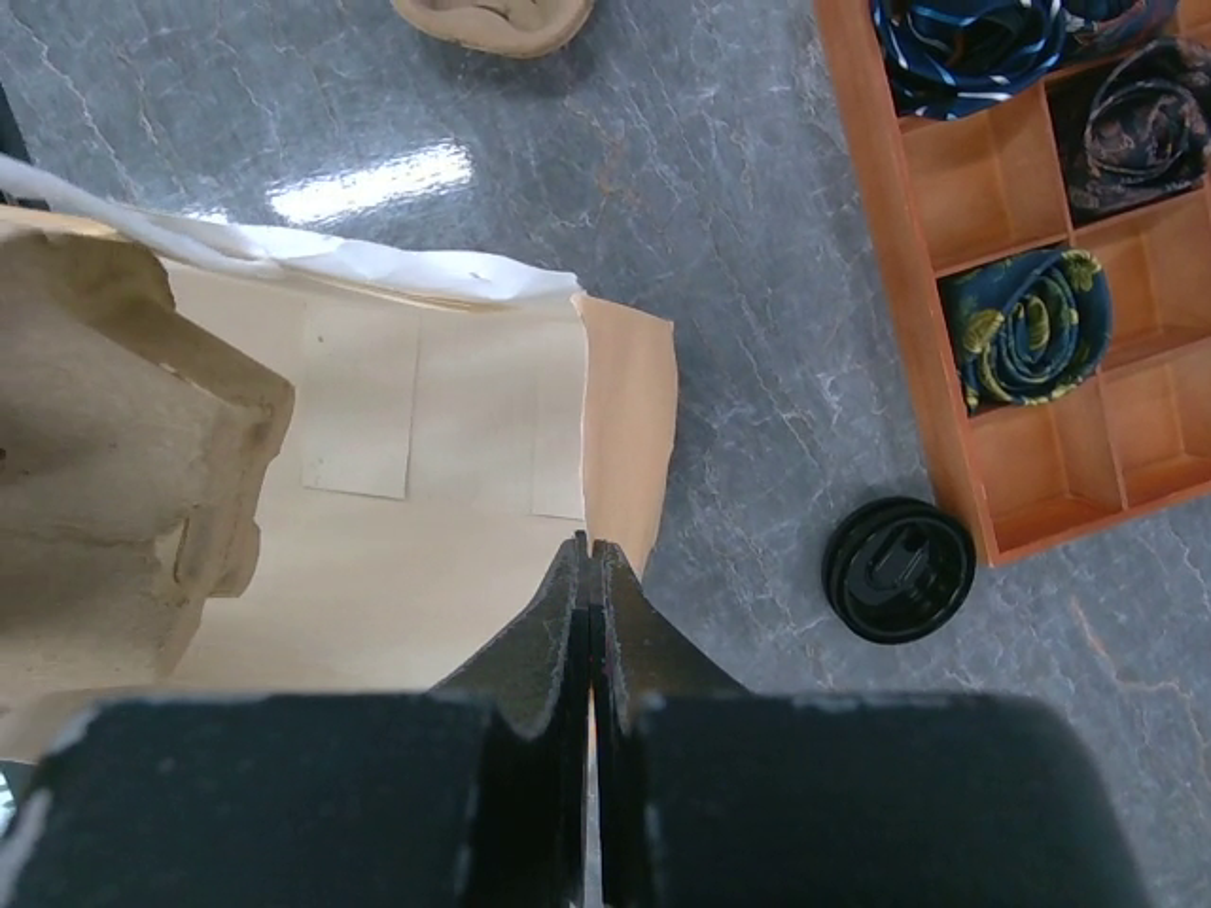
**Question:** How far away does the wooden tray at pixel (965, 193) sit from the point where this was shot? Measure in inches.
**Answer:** I'd estimate 17.4 in.

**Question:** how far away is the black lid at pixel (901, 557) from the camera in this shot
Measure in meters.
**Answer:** About 0.453 m.

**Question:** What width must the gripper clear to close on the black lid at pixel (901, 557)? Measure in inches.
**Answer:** About 3.4 in.

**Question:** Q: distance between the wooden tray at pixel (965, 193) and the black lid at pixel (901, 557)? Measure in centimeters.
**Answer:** Roughly 22.3 cm in a straight line.

